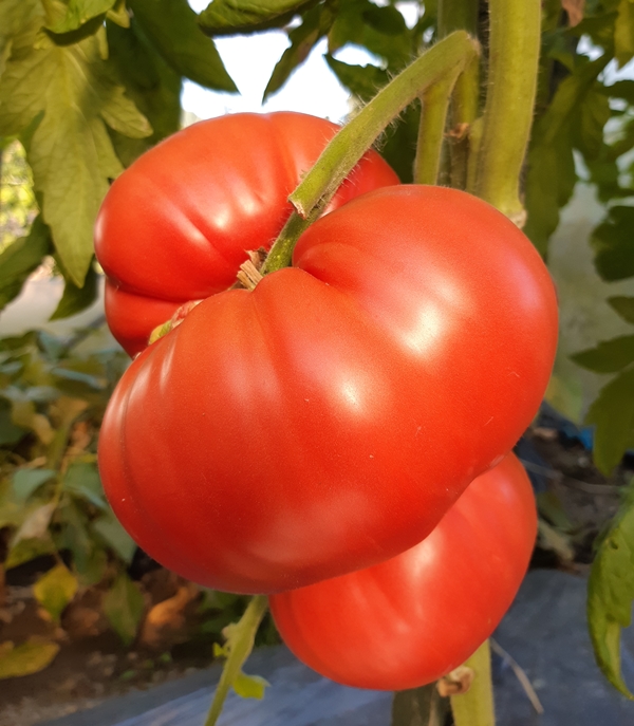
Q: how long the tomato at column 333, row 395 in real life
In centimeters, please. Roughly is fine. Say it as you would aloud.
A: Ten centimetres.
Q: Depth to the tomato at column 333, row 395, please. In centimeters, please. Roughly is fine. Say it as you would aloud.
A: Sixteen centimetres.
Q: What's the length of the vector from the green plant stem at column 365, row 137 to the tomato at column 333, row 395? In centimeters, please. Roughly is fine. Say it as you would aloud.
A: Six centimetres.
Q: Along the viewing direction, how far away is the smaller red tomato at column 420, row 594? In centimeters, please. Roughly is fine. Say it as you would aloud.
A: Twenty-two centimetres.
